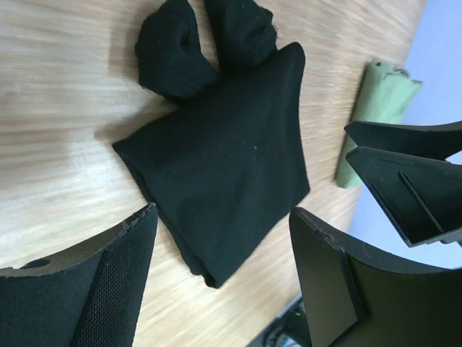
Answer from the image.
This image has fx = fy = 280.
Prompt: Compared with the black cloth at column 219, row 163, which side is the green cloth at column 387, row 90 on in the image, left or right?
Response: right

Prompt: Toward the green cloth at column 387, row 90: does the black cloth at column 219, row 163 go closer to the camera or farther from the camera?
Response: farther

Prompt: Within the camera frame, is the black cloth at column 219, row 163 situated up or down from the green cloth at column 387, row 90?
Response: down

